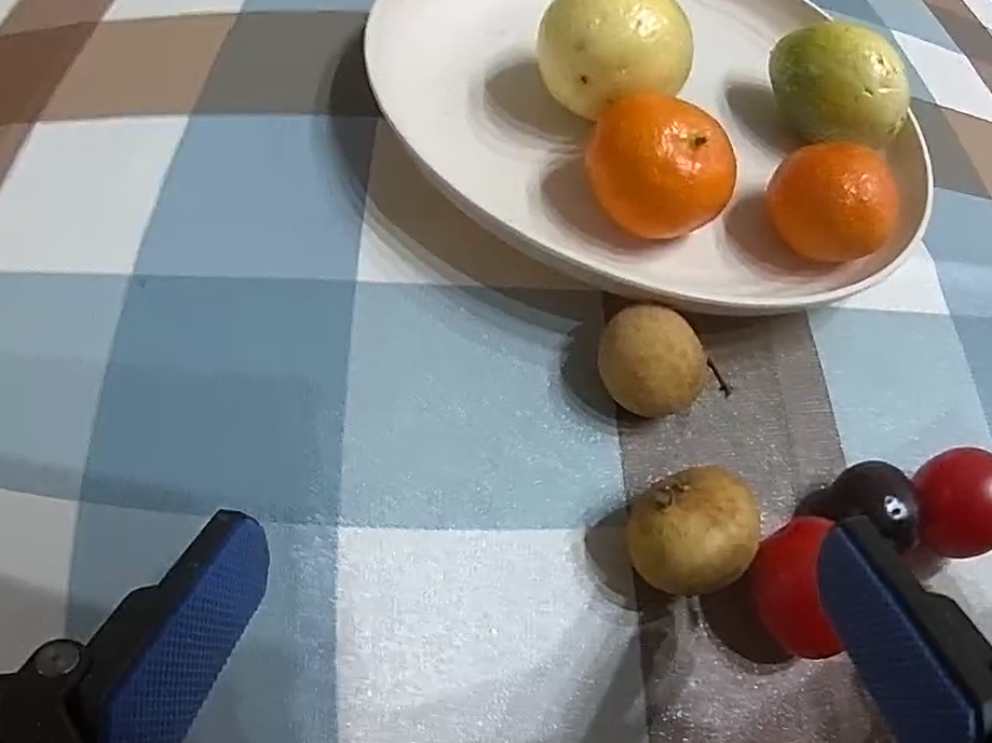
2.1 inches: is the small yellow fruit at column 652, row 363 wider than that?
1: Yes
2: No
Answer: 2: No
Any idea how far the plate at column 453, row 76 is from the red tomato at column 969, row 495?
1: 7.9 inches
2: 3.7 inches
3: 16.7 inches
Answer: 1: 7.9 inches
